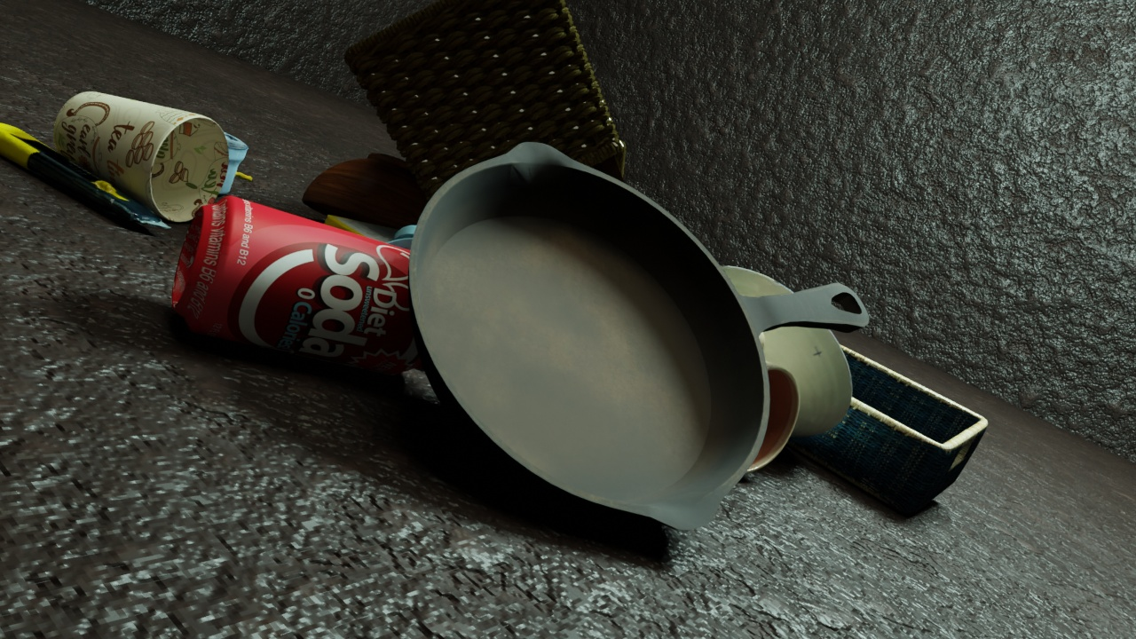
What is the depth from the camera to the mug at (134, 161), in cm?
62.6
